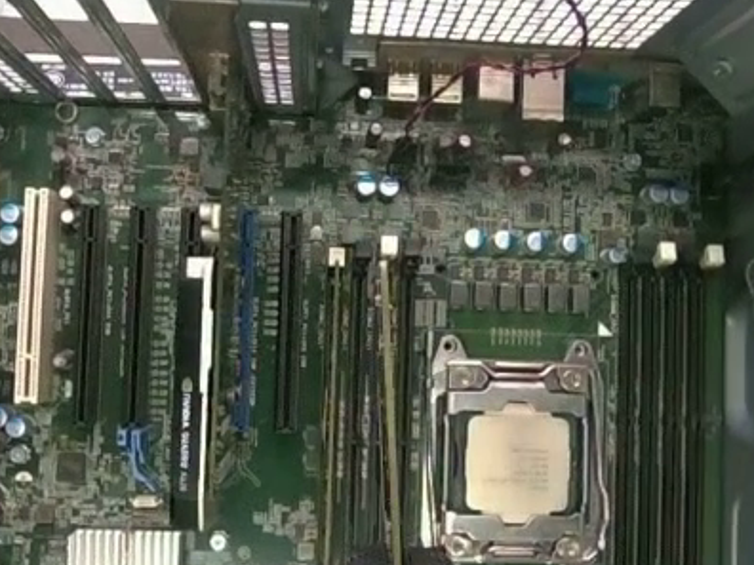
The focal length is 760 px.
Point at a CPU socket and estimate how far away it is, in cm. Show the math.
Position in the image: (518, 428)
Edges: (519, 362), (519, 562)
Size in pixels = 562 − 362 = 200 px
Real size ≈ 8.2 cm
Depth = focal length × real size ÷ size in pixels = 760 × 8.2 ÷ 200 = 31.2 cm
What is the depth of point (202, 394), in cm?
24.2
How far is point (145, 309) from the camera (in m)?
0.309
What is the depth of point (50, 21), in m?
0.232
